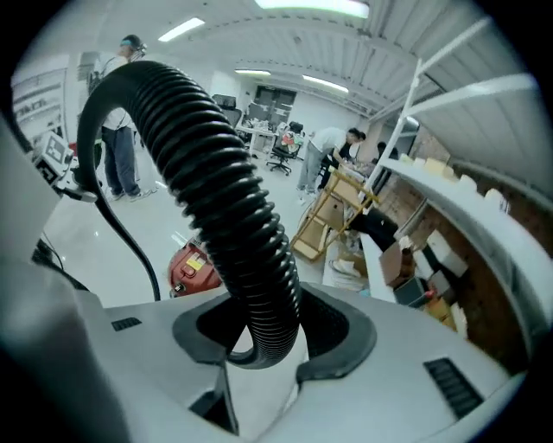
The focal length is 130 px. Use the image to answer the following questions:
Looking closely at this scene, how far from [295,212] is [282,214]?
0.230 meters

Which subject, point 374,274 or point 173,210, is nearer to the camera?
point 374,274

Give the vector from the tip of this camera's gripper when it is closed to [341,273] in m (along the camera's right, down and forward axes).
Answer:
(0.526, 0.362, 0.777)

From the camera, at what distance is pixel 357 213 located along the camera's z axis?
2.531ft

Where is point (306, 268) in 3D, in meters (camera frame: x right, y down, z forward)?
(0.300, 0.450, 1.127)

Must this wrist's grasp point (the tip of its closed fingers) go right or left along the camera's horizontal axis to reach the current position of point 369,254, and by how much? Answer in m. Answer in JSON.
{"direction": "right", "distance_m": 0.491}

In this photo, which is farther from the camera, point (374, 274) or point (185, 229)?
point (185, 229)

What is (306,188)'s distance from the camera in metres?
2.469

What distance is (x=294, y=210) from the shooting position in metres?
1.852

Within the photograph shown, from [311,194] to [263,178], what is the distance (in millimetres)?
960

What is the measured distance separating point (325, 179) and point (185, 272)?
2867 mm

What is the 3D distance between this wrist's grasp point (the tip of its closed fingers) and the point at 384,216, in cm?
108.6

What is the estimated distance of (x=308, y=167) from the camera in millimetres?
2213

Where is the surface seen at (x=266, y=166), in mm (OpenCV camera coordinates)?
(-162, -1289, 3089)

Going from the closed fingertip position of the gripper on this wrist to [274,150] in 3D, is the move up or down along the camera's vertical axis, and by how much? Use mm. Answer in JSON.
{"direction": "up", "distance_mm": 1595}

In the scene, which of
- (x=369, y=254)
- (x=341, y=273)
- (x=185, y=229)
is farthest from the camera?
(x=185, y=229)

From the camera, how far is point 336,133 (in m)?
1.776

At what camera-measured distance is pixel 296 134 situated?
2.601 metres

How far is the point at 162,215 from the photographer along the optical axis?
105.8cm

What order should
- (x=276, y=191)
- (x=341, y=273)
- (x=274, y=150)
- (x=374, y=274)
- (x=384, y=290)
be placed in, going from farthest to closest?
(x=274, y=150) → (x=276, y=191) → (x=341, y=273) → (x=374, y=274) → (x=384, y=290)

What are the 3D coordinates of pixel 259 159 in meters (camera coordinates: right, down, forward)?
(-0.370, -1.625, 3.396)

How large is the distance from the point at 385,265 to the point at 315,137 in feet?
7.017

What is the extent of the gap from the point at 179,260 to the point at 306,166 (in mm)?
2348

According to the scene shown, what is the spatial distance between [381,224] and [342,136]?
5.701 ft

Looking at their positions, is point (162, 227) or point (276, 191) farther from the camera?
point (276, 191)

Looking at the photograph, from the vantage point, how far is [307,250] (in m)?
1.162

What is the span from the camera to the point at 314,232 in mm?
1462
